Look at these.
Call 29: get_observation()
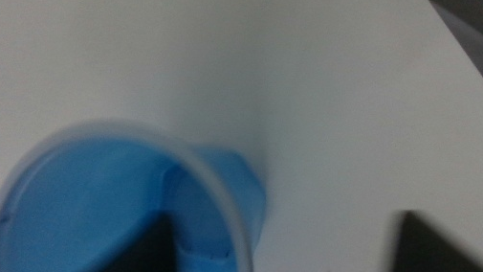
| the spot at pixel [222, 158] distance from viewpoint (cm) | 18.3 |
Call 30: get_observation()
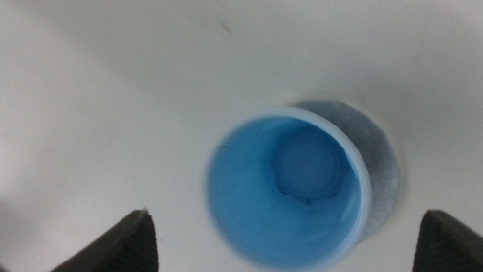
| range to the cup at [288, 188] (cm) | 25.3 |
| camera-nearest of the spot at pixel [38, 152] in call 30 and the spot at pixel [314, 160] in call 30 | spot at pixel [314, 160] in call 30 |
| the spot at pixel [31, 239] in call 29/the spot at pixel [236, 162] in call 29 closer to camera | spot at pixel [31, 239] in call 29 |
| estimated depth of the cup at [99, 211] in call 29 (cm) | 16.6 |
